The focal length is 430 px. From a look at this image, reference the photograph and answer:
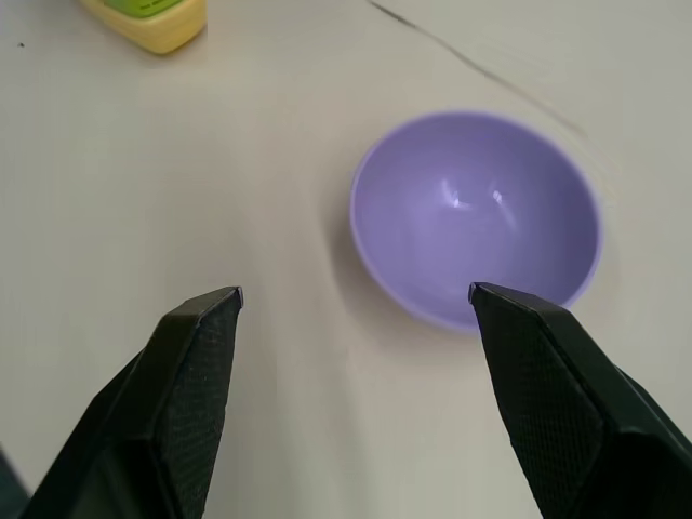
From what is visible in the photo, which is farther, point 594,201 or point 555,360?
point 594,201

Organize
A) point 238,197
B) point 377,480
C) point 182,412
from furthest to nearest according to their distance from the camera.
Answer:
point 238,197 > point 377,480 > point 182,412

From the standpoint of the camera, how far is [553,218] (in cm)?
25.1

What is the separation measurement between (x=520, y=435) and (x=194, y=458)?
0.058 meters

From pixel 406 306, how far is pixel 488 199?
9.5 centimetres

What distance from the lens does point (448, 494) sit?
215 mm

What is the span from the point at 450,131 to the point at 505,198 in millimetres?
54

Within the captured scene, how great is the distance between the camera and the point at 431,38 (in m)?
0.341

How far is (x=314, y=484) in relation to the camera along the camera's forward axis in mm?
218

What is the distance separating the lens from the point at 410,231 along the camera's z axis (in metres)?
0.262

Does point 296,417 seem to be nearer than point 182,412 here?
No

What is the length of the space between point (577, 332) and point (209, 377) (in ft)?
0.211

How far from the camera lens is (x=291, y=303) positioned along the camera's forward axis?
0.256m

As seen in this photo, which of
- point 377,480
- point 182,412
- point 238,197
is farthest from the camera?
point 238,197

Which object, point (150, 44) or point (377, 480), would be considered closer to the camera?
point (377, 480)

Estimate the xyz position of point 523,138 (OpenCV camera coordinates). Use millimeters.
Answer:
(109, -72, 254)

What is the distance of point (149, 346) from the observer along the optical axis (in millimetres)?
70

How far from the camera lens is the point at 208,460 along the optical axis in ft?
0.247

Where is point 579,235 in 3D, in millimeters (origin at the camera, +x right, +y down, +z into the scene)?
(133, -13, 236)

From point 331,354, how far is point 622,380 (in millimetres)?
192

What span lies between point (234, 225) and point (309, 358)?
0.323 feet

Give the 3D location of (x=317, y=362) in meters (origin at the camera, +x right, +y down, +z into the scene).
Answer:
(-0.013, 0.059, 0.243)

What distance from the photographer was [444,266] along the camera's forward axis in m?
0.258
